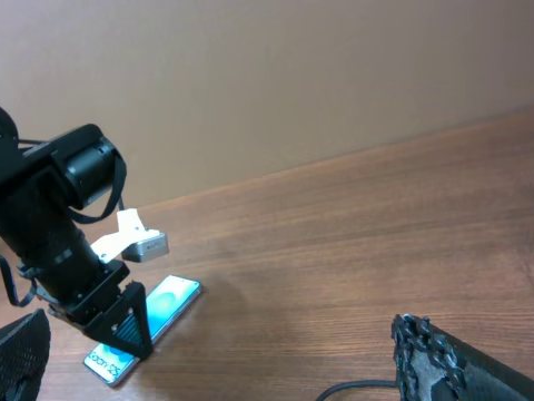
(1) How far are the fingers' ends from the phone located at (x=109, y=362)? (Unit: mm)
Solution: I'd put it at 332 millimetres.
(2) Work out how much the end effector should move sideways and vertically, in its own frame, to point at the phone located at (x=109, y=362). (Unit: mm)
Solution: Move the gripper 120 millimetres to the left and 239 millimetres down.
